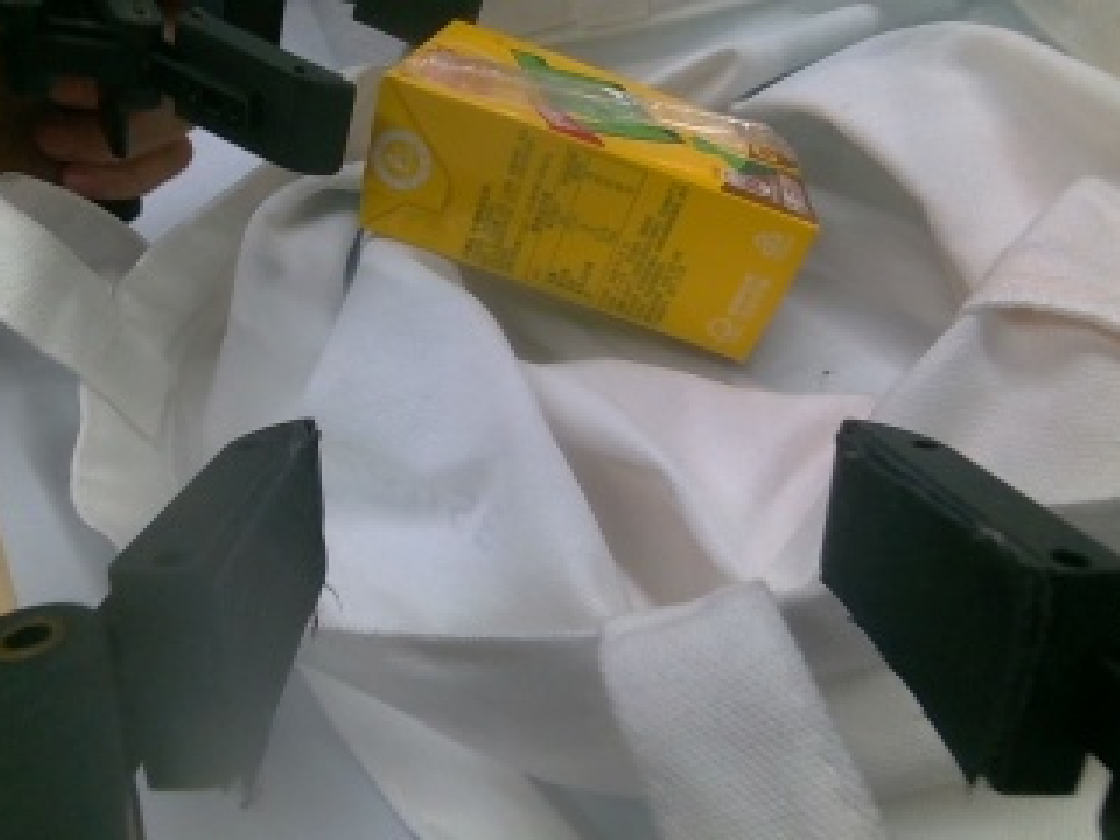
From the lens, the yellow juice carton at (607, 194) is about 18.3 cm away.
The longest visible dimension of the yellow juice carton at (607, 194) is 10.9 cm.
